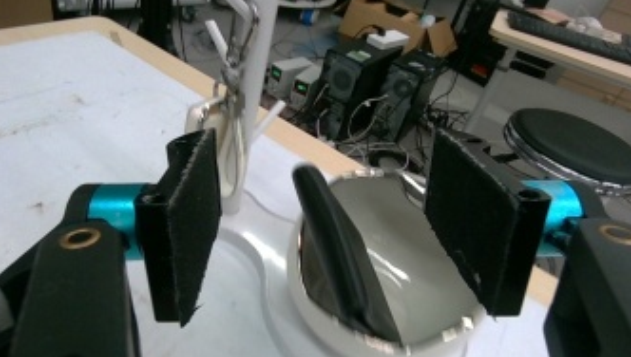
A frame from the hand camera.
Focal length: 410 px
### Depth of the post at (255, 69) minus depth of point (373, 300) in millimetres?
68 mm.

### Is point (10, 128) in excess of 200 mm from the lens? True or false?
True.

### Quick one: depth of point (426, 114) in millimetres?
2092 mm.

### What's the z-distance of point (152, 99) from the camera in millimetres?
499 mm.

### Given 1200 mm, is point (478, 63) nearer the camera than that? True or false?
False.

### distance camera point (352, 103)
Give it in millimetres.
1692 mm.

### What distance is point (225, 211) from the camera at in millimetres?
360 mm.

